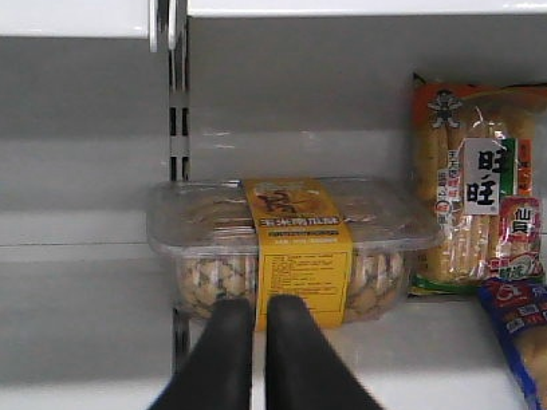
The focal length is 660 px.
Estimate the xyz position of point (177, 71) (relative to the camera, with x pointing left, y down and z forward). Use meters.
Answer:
(0.089, -0.124, 0.611)

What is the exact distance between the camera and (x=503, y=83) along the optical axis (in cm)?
64.6

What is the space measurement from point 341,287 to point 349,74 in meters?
0.212

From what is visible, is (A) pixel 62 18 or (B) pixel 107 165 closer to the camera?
(A) pixel 62 18

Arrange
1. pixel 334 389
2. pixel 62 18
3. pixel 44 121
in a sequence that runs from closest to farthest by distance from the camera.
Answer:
pixel 334 389 → pixel 62 18 → pixel 44 121

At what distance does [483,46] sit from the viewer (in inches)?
24.87

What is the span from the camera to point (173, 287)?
1.813ft

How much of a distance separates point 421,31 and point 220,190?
239 mm

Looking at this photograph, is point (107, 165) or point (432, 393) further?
point (107, 165)

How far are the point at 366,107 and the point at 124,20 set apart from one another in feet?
1.376

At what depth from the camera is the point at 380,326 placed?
1.874 feet

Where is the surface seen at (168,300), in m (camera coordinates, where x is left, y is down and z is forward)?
(0.095, 0.087, 0.604)

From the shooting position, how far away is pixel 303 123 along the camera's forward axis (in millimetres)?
642

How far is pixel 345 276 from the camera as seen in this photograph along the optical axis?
530 mm

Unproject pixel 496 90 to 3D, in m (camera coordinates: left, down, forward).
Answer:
(-0.206, -0.106, 0.619)

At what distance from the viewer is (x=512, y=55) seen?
25.16 inches

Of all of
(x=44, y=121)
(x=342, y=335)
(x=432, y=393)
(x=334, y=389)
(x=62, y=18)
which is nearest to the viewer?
(x=334, y=389)

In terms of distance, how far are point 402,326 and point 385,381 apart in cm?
8.1

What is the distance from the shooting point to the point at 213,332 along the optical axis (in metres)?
0.101

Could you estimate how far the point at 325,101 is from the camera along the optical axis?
63.6 cm

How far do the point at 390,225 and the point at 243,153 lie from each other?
172mm

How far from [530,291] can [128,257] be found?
376mm

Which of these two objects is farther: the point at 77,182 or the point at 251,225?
the point at 77,182
